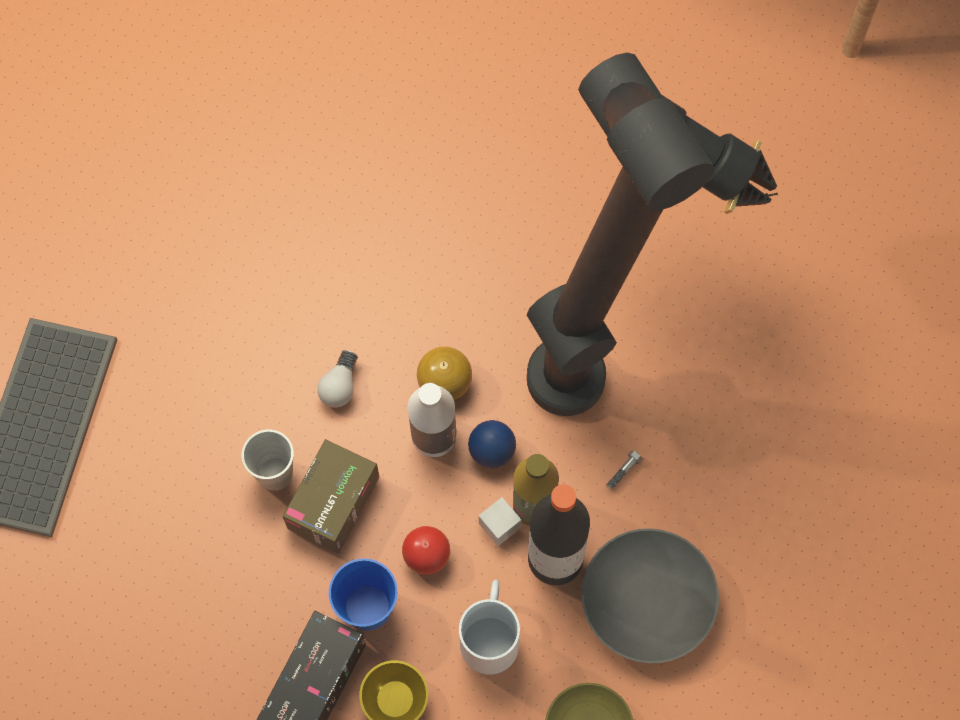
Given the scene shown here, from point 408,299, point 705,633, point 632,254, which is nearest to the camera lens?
point 632,254

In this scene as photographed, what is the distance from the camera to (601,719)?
93.40 inches

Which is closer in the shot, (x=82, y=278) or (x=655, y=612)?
(x=655, y=612)

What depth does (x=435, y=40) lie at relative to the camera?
9.001 feet

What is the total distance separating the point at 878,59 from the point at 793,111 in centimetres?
16.1

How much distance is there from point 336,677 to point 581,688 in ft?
1.065

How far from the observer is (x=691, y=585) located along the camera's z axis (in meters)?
2.428

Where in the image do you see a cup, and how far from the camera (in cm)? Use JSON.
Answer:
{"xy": [269, 459], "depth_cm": 250.3}

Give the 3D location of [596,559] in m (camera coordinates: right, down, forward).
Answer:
(0.157, 0.269, 2.416)

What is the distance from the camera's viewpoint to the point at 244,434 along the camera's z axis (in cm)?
252.1

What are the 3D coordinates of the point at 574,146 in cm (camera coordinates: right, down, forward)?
(14.1, -31.9, 267.8)

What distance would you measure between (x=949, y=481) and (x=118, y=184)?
1276 mm

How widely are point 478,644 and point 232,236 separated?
705 millimetres

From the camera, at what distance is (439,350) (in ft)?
8.183

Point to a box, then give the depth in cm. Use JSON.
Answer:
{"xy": [331, 496], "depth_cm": 242.1}

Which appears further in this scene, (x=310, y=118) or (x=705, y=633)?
(x=310, y=118)

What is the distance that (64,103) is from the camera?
2.709m

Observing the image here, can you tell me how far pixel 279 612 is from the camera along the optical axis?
243.0 cm

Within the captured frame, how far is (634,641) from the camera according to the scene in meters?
2.403
